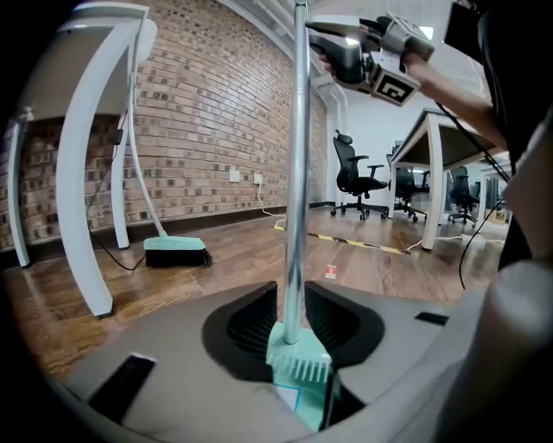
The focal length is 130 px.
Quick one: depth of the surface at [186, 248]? About 0.348 m from the camera.
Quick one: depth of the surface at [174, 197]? About 0.640 m from the camera.
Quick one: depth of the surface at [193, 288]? About 0.276 m from the camera.
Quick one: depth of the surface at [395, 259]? About 0.421 m from the camera.
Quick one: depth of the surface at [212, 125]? About 0.729 m from the camera.
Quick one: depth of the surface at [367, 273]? About 0.354 m from the camera.
